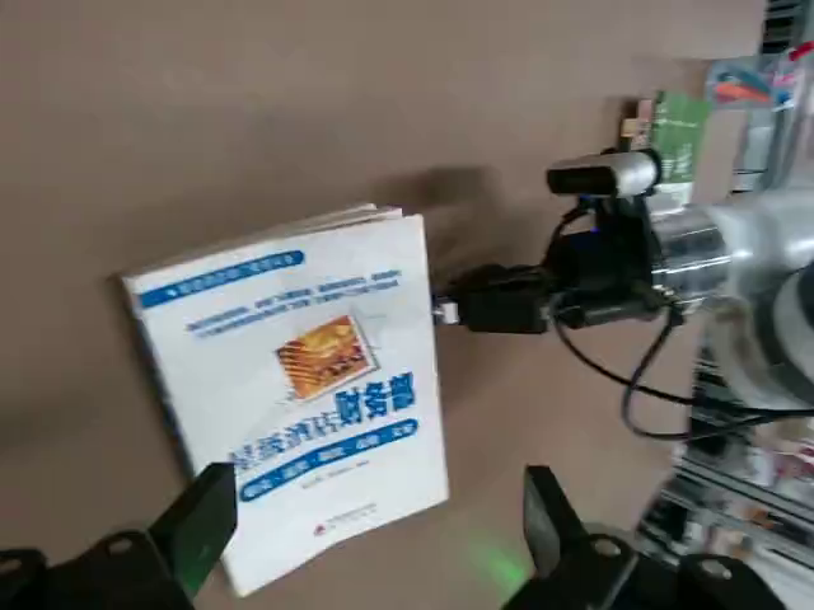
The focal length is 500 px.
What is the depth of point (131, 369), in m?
0.266
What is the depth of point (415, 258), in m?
0.340
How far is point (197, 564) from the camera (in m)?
0.116
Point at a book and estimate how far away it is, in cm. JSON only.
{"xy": [289, 339], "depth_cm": 30.5}
